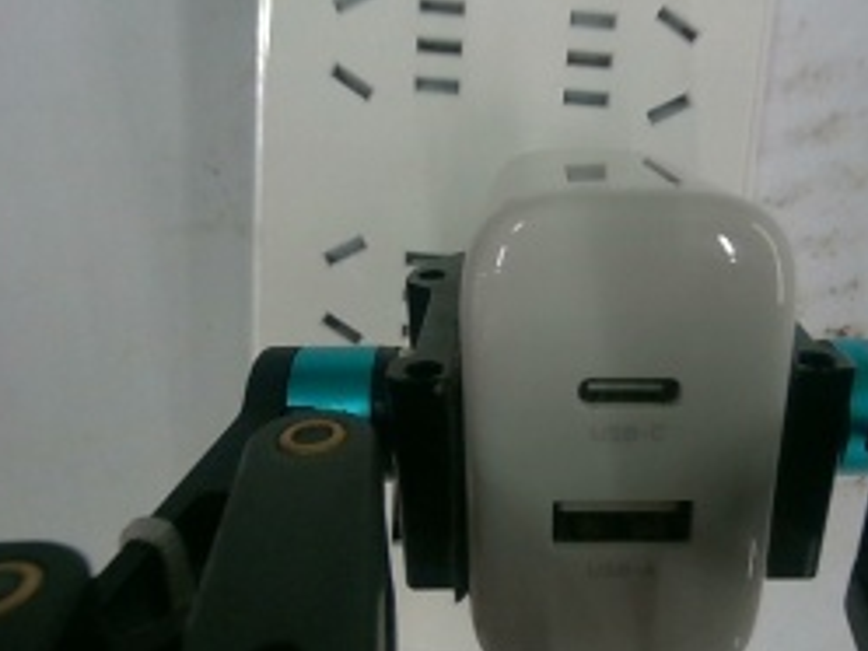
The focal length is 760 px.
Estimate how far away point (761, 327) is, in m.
0.07
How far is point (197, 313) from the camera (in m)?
0.16
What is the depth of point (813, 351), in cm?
8.1
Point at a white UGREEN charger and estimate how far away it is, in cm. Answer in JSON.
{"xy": [628, 316], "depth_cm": 6.9}
